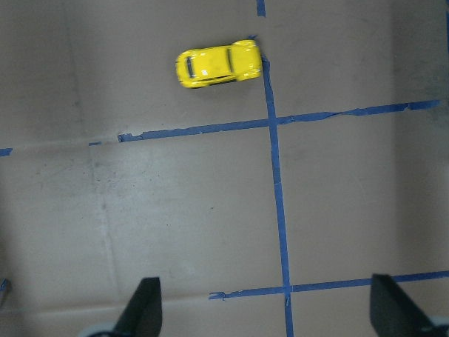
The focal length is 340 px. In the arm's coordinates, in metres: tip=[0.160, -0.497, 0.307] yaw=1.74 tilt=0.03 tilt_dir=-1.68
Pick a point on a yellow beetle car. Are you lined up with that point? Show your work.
Yellow beetle car: pixel (212, 66)
Spot straight below the gripper: (254, 182)
Gap right in the picture ≈ -0.050 m
Gap up in the picture ≈ 0.153 m
Picture right, in the arm's axes = (cos(yaw), sin(yaw)) = (cos(1.74), sin(1.74)) = (-0.168, 0.986)
Picture up, in the arm's axes = (-sin(yaw), cos(yaw)) = (-0.986, -0.168)
Move = gap right * picture right + gap up * picture up = -0.050 * (-0.168, 0.986) + 0.153 * (-0.986, -0.168) = (-0.142, -0.075) m
New position = tip + move = (0.160, -0.497) + (-0.142, -0.075) = (0.018, -0.572) m
Length of the move = sqrt((-0.142)^2 + (-0.075)^2) = 0.161 m
Lined up (within 0.02 m)? 0.161 >= 0.02, so no
